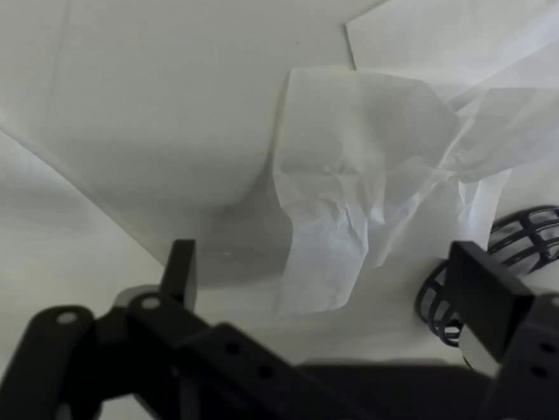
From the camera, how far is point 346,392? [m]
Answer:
It's about 0.090 m away.
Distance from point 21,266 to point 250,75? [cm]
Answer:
Close to 15.8 cm.
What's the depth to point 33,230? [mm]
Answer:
Point 33,230 sits about 228 mm away.
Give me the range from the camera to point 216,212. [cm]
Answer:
Roughly 27.3 cm from the viewpoint.
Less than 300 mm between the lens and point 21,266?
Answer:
Yes.
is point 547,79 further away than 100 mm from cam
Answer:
Yes.
